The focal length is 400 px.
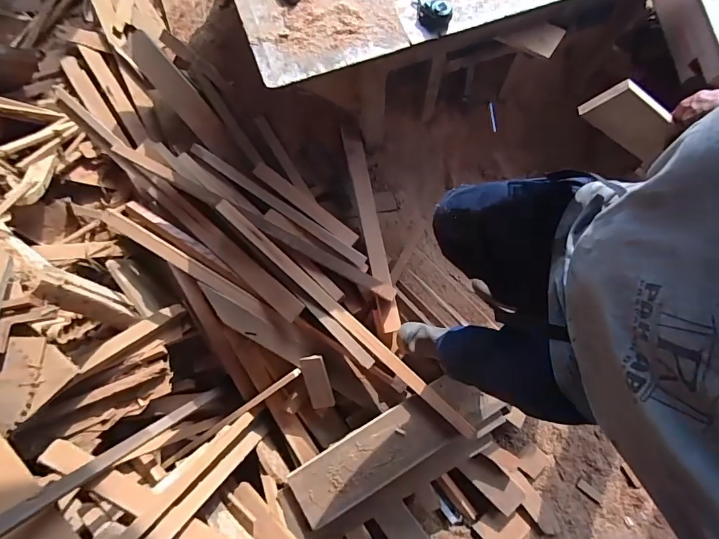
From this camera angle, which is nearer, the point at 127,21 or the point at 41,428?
the point at 41,428

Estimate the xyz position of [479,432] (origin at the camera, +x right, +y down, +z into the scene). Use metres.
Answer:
(0.411, 0.556, 1.367)

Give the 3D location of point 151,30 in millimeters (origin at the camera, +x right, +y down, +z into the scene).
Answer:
(-1049, -1209, 2003)

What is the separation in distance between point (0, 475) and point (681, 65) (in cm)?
196.1

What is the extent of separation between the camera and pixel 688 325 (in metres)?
0.23

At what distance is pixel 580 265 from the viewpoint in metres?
0.43

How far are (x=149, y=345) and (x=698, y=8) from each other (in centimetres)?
199.4

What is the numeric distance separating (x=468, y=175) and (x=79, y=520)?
5.654ft

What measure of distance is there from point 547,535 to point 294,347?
1.26 metres

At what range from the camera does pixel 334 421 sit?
4.662 ft

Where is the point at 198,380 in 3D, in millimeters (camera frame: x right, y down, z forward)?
(-608, 419, 1557)

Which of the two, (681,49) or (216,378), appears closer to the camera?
(681,49)

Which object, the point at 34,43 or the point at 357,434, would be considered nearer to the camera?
the point at 357,434

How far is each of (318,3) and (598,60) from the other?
1.00 meters

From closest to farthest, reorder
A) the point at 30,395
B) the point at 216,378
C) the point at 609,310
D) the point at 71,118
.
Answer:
the point at 609,310 < the point at 30,395 < the point at 216,378 < the point at 71,118

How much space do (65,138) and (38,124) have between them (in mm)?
106

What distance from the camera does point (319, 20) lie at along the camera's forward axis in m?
1.02

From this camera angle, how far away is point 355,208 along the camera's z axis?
4.731 feet

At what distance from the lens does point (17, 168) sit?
162.2 centimetres

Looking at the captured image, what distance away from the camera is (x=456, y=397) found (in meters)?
1.30

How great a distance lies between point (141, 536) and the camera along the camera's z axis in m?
0.93

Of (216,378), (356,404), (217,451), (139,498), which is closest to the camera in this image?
(139,498)

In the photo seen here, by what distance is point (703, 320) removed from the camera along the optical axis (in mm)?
218
